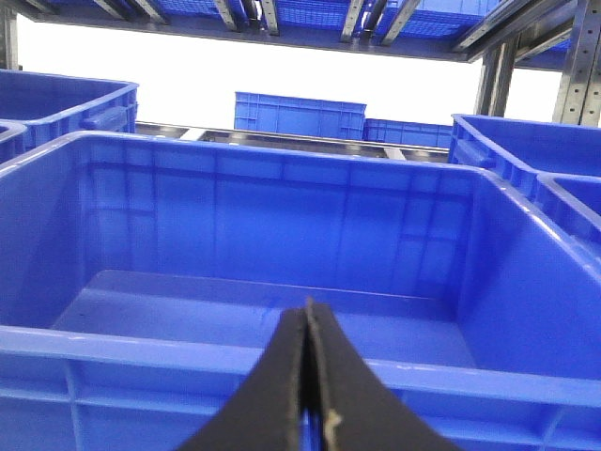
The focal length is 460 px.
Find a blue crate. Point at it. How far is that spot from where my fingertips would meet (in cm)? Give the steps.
Where the fingertips would meet: at (309, 341), depth ≈ 11.7 cm
Blue crate: at (259, 112), depth ≈ 152.2 cm
Ahead = object depth - fingertip depth = 152.2 - 11.7 = 140.5 cm
Right of the fingertips ≈ -12.9 cm
Down from the fingertips ≈ -36.9 cm
Distance = √(ahead² + right² + down²) = √(140.5² + (-12.9)² + (-36.9)²) = 145.8 cm
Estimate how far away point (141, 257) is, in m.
0.520
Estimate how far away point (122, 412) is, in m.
0.206
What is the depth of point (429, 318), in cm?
50.2
